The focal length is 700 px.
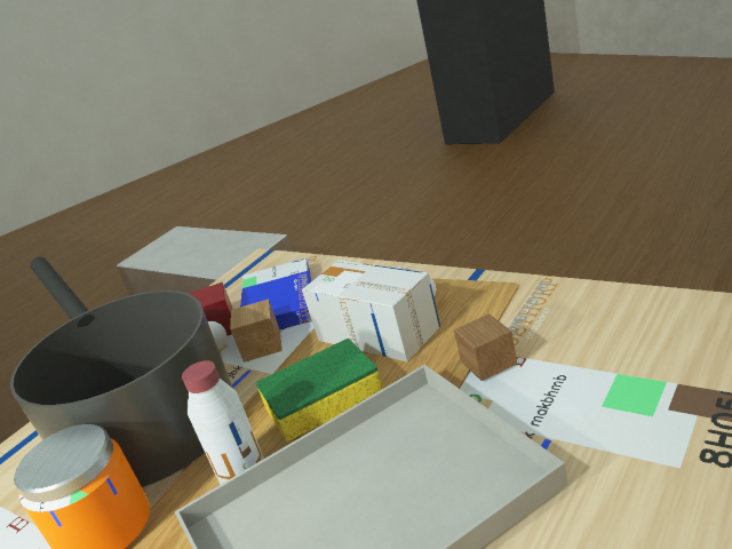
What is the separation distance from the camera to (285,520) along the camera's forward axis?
1.992 ft

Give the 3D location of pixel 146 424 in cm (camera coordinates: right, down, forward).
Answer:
(-20.8, 14.3, 67.0)

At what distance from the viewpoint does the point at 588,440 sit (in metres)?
0.610

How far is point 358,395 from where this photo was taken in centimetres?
71.8

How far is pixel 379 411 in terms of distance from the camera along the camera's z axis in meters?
0.702

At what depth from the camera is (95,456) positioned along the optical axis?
23.50 inches

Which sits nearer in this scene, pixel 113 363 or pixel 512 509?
pixel 512 509

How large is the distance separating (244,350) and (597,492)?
44.8cm

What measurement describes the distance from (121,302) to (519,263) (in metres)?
1.619

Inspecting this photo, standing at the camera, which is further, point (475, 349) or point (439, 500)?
point (475, 349)

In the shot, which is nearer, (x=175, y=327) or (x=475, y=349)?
(x=475, y=349)

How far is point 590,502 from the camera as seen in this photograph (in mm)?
553

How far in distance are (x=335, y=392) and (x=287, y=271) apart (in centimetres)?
32.3

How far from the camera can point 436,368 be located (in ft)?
2.452

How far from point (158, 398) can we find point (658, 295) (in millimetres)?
536

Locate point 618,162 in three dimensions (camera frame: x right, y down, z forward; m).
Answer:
(0.981, -0.433, 2.725)

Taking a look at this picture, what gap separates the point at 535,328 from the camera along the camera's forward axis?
0.772 metres
